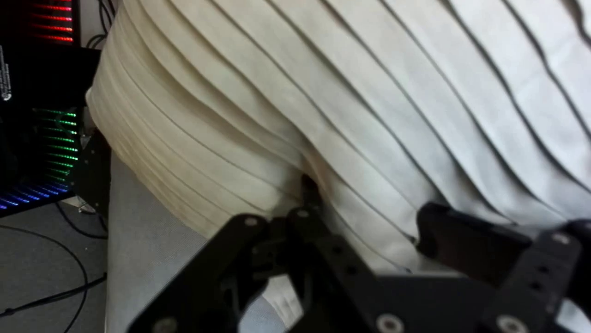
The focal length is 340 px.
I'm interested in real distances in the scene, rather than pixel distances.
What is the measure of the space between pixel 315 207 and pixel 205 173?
2.44 inches

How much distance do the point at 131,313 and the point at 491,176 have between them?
1.314 feet

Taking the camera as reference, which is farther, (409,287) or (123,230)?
(123,230)

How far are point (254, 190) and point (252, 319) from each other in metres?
0.20

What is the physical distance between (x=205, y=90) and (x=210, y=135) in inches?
0.83

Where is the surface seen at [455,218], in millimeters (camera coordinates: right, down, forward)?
(58, 19, 126)

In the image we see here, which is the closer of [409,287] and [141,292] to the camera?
[409,287]

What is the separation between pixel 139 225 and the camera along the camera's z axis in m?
0.34

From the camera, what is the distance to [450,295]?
0.289ft

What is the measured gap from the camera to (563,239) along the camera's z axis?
11.0 centimetres

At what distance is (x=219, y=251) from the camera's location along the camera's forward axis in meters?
0.10

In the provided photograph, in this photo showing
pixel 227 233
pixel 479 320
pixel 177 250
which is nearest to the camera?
pixel 479 320

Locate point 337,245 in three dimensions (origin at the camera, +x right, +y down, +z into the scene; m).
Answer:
(0.011, 0.023, 0.099)

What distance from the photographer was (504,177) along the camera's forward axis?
0.414 feet

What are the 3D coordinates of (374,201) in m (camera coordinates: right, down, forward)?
(0.030, 0.014, 0.135)

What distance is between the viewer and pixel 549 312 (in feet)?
0.25

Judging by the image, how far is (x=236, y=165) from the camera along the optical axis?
6.32 inches

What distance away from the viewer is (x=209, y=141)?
161 mm

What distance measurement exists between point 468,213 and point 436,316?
6.5 cm

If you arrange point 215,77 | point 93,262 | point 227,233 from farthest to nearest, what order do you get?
point 93,262 → point 215,77 → point 227,233

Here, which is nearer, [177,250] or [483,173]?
[483,173]

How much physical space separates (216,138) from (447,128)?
0.10 meters

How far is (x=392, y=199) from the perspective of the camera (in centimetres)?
13.5
